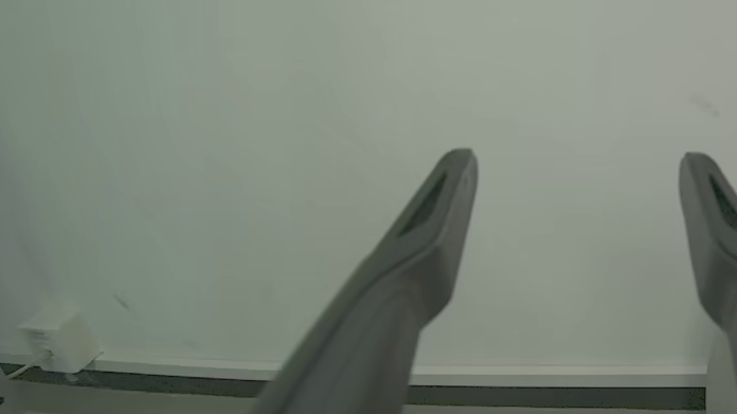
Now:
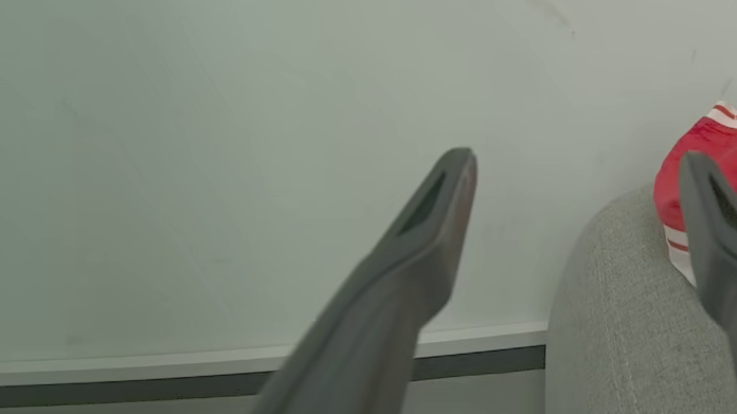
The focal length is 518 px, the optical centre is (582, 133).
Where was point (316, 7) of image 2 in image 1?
[535, 110]
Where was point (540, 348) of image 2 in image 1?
[699, 390]
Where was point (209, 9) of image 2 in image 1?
[464, 112]
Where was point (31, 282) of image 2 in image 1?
[316, 302]
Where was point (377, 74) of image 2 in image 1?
[575, 156]
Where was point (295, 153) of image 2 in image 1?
[512, 214]
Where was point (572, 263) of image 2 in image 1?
hidden
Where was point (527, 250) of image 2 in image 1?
[685, 300]
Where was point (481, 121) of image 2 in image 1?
[651, 192]
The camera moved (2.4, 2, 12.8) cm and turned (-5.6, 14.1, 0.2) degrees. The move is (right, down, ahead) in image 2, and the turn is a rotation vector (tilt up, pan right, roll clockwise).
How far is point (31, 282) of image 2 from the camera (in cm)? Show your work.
Match in image 1: (316, 302)
Lens distortion: too large to triangulate
Depth by eye ≈ 50.8 cm
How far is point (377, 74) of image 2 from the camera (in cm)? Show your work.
Match in image 1: (575, 156)
Lens distortion: small
With the camera's turn undone = (575, 156) rotated by (5.6, -14.1, -0.2) degrees = (444, 105)
Parallax in x = 444 - 377 = 67 px
Pixels from centre = 444 - 582 = -138 px
Depth = (focal length · move right - pixels from centre · move ahead) / parallax = (518 · 2.4 - (-138) · 12.8) / 67 = (1243.2 - (-1766.4)) / 67 = 3009.6 / 67 = 44.9 cm
